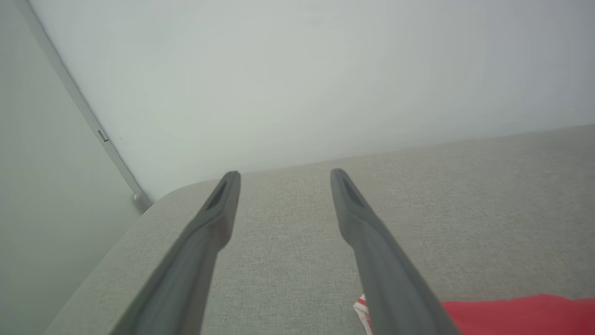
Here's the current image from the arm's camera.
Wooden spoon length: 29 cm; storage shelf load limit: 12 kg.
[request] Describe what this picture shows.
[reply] Two grey gripper fingers reach over a grey textured surface with pale walls behind it and a piece of red fabric with a white-striped edge at the lower right.
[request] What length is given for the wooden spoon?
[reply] The wooden spoon's length is given as 29 cm.
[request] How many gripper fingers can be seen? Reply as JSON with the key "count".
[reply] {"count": 2}
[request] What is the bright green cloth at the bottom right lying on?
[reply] The cloth is red, on a grey surface.
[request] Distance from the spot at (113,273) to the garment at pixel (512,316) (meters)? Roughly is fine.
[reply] 0.46m
